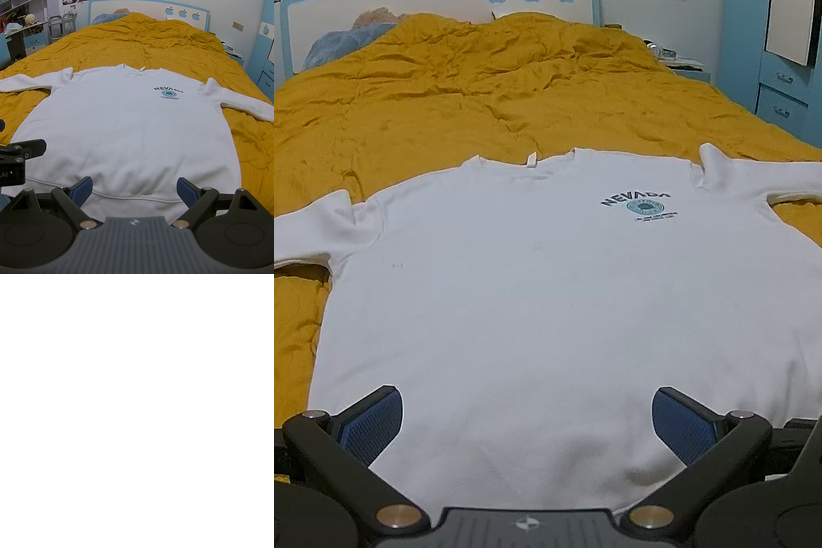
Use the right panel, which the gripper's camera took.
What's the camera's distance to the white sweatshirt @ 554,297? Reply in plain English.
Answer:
35.8 centimeters from the camera.
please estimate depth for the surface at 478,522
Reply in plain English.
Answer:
I'd say 5.8 centimeters.
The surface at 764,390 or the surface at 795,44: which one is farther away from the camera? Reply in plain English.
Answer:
The surface at 795,44, it's more distant.
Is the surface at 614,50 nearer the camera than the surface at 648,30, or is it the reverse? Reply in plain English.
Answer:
The surface at 614,50 is the nearer one.
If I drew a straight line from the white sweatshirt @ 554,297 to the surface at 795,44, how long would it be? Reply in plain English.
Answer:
Around 209.3 centimeters.
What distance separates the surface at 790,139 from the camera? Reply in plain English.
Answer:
About 86.0 centimeters.
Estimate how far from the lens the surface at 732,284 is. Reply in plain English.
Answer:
37.9 centimeters from the camera.
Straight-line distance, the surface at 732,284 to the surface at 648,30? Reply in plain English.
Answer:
Best guess: 227.6 centimeters.
